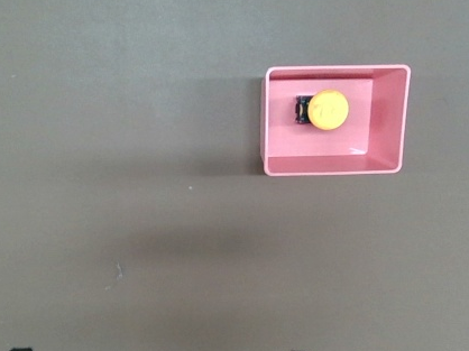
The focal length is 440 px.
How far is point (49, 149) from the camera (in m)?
0.508
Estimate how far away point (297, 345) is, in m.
0.581
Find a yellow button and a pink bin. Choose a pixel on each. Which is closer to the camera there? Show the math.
Yellow button: at (328, 107), depth ≈ 42.0 cm
Pink bin: at (367, 144), depth ≈ 51.2 cm
Compare the depths: 42.0 < 51.2
Closer to the camera: yellow button
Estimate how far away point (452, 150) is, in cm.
51.9
